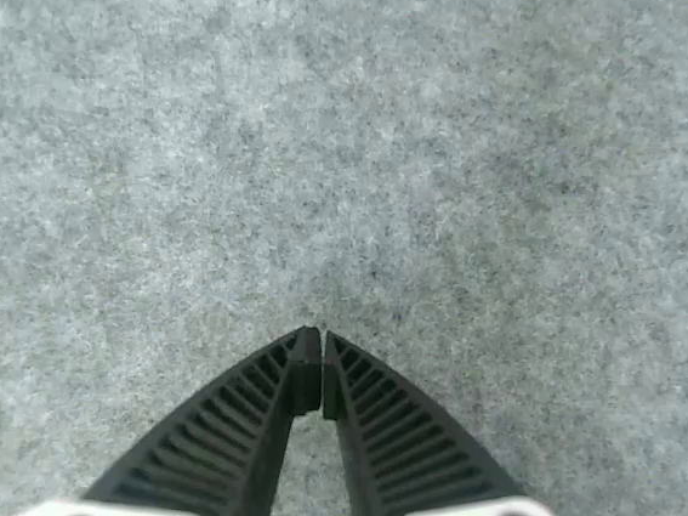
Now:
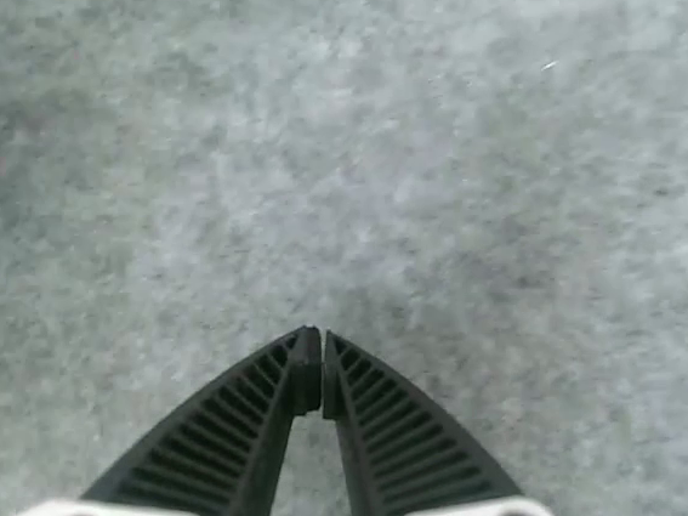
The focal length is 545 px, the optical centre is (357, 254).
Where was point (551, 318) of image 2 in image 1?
[593, 229]
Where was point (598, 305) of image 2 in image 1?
[647, 215]
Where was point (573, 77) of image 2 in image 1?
out of view
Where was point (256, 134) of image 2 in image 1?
[266, 12]
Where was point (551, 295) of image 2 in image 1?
[595, 203]
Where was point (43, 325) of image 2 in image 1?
[38, 227]
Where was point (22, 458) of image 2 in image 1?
[25, 365]
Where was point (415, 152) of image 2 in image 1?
[449, 36]
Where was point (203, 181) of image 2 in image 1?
[206, 68]
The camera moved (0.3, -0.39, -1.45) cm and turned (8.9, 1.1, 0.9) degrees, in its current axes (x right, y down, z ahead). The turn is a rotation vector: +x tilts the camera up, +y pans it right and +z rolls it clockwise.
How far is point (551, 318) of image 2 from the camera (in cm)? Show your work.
In image 1: (593, 229)
Lens distortion: small
Without the rotation = (593, 229) rotated by (-8.9, -1.1, -0.9) degrees = (582, 310)
Disparity in x = 582 - 551 = 31 px
Pixels from centre = 582 - 357 = 225 px
Depth = (focal length · move right - pixels from centre · move ahead) / disparity = (545 · 0.3 - 225 · (-1.45)) / 31 = (163.5 - (-326.25)) / 31 = 489.75 / 31 = 15.8 cm
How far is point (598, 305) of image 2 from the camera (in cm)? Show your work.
In image 1: (647, 215)
Lens distortion: small
Without the rotation = (647, 215) rotated by (-8.9, -1.1, -0.9) degrees = (634, 295)
Disparity in x = 634 - 598 = 36 px
Pixels from centre = 634 - 357 = 277 px
Depth = (focal length · move right - pixels from centre · move ahead) / disparity = (545 · 0.3 - 277 · (-1.45)) / 36 = (163.5 - (-401.65)) / 36 = 565.15 / 36 = 15.7 cm
